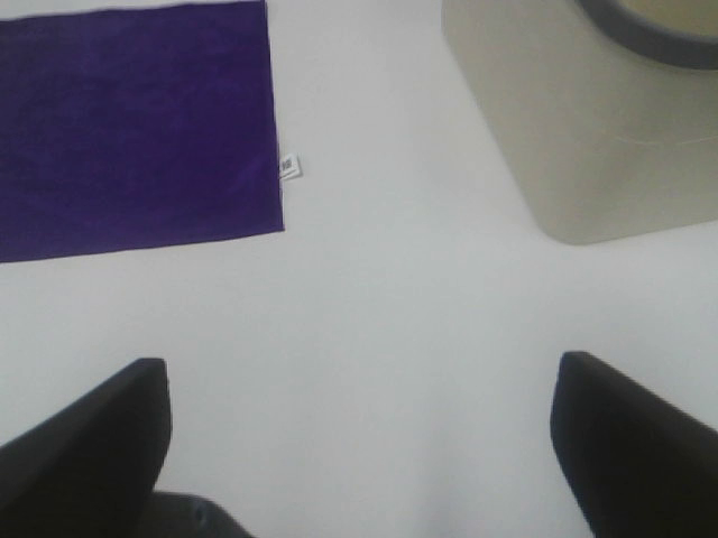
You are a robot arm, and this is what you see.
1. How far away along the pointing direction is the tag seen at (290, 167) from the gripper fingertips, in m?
~0.369m
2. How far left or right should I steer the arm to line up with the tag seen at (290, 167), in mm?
left 51mm
